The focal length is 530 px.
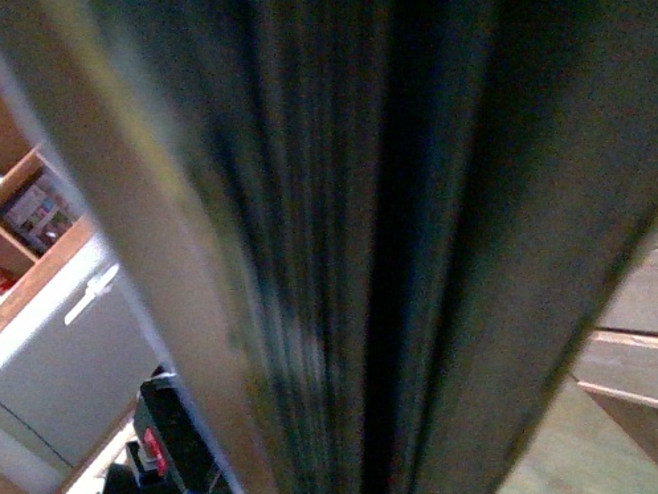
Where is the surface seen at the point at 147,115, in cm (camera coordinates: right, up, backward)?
(-2.0, 1.5, -5.8)

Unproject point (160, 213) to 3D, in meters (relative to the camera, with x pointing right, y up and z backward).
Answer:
(-0.019, 0.004, -0.060)

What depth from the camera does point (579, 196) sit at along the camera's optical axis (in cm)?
6.8

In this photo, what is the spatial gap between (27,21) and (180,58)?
0.02 m

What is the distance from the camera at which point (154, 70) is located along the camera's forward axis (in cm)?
5.7

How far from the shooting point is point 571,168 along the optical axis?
6.7cm

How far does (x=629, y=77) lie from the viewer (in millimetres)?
67

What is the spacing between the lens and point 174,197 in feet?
0.20

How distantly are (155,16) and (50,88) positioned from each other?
14 millimetres

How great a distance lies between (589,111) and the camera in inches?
2.62

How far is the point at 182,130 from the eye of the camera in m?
0.06

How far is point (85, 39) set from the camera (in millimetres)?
56

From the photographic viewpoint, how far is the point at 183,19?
56mm

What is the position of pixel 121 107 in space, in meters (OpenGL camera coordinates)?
(-0.023, 0.015, -0.058)
